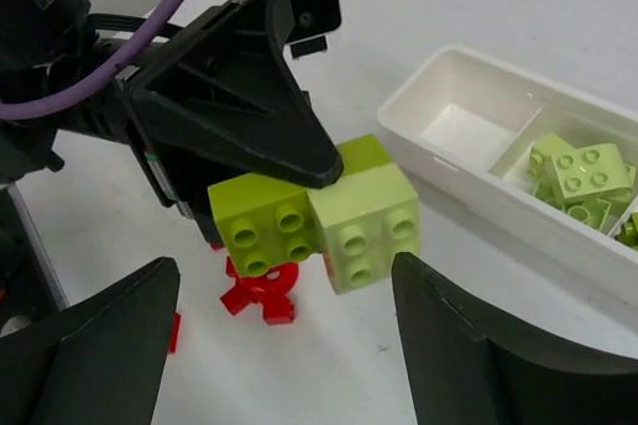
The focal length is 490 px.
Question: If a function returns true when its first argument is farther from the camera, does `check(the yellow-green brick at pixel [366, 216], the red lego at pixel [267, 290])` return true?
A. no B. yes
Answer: A

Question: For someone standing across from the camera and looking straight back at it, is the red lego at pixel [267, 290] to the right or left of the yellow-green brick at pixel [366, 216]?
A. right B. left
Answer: A

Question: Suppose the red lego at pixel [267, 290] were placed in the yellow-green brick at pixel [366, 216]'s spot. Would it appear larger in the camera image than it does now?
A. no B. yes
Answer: B

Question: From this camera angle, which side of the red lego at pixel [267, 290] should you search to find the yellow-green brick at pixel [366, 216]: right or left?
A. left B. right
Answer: B

